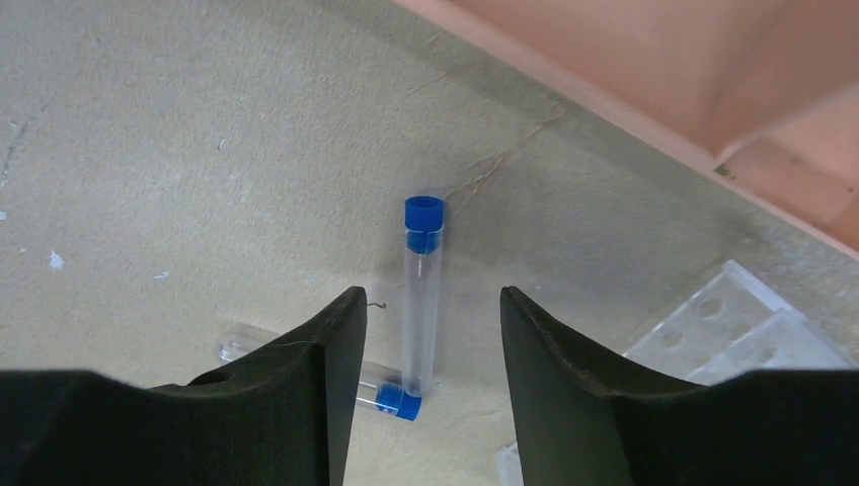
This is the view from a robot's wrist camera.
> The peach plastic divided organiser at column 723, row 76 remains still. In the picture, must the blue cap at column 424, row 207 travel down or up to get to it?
up
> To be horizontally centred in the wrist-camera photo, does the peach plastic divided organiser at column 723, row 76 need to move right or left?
left
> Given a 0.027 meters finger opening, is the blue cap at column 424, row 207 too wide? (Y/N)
N
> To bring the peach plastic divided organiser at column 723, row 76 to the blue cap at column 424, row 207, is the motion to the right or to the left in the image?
left
